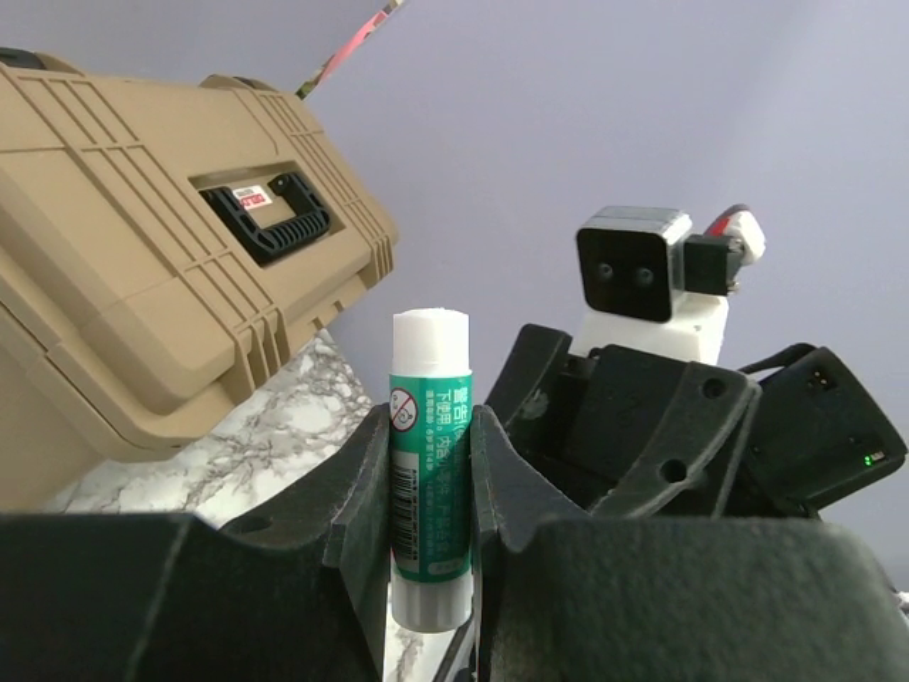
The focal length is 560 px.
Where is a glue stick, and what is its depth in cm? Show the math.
Position in the image: (431, 404)
Endpoints: (431, 309), (431, 632)
Size in the image = 632 − 309 = 323 px
True size ≈ 7.2 cm
Distance = focal length × true size / size in the image = 560 × 7.2 / 323 = 12.5 cm
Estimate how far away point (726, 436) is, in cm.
17.6
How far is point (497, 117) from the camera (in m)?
0.730
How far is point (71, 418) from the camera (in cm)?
28.9
